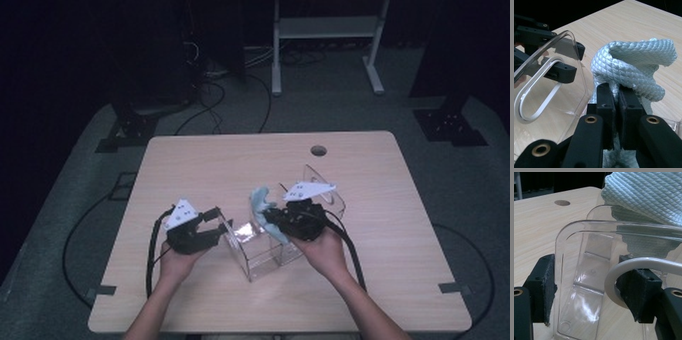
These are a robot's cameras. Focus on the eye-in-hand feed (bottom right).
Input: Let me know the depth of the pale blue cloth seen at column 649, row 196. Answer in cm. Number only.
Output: 12.4
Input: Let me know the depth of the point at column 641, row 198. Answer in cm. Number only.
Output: 12.6
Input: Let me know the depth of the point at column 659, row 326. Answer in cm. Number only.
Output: 7.4
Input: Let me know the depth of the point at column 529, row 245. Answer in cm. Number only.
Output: 27.4
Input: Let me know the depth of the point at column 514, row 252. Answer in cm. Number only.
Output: 25.2
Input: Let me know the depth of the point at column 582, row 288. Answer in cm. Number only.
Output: 22.0
